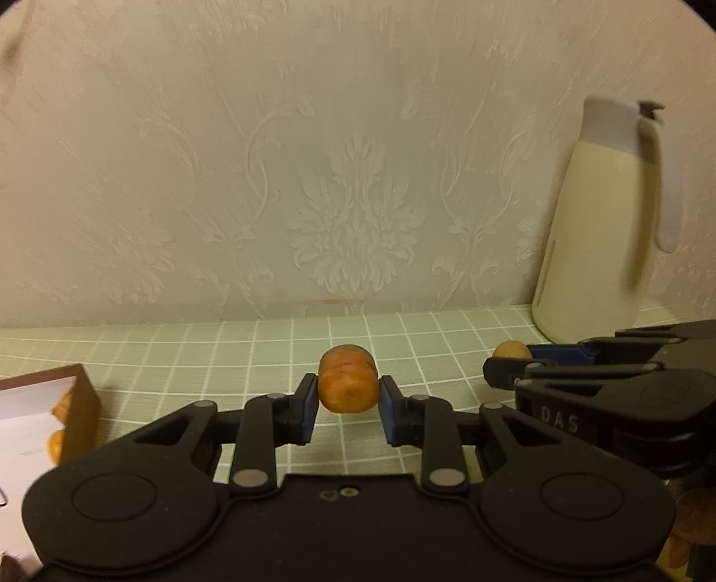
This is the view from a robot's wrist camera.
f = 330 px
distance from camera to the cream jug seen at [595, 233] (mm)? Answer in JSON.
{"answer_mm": 248}
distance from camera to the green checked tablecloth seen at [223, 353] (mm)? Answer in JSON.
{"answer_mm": 302}
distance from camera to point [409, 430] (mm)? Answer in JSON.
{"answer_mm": 101}
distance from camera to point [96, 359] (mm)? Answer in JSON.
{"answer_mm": 275}
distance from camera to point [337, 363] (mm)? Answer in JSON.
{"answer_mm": 151}
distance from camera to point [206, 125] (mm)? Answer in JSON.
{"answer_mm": 270}
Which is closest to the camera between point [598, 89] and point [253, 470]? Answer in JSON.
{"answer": "point [253, 470]"}
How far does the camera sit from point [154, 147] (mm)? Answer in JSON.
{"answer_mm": 271}
